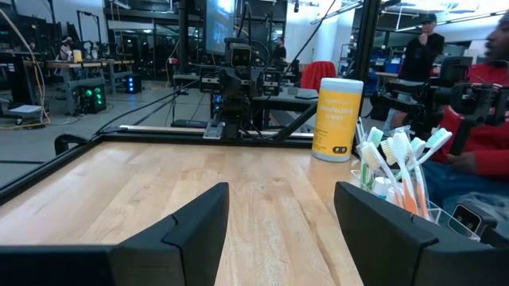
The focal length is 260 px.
### In the approach direction, what's the distance between the fingertips and the toothbrush seen at 371,156 in millimeters? Just the number.
195

### In this picture, the toothbrush seen at 371,156 is left of the gripper or right?
right

